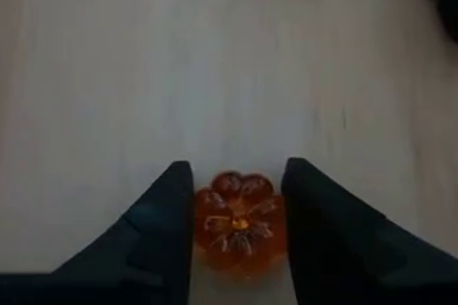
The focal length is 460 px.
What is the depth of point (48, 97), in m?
0.112
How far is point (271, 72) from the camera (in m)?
0.110
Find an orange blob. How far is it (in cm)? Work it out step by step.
Position in the image: (238, 204)
Edges: (240, 175), (240, 277)
Span in the image = 277 - 175 = 102 px
Physical span: about 2.1 cm
Depth = focal length * physical span / span in the image = 460 * 2.1 / 102 = 9.5 cm
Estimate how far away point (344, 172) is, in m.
0.102
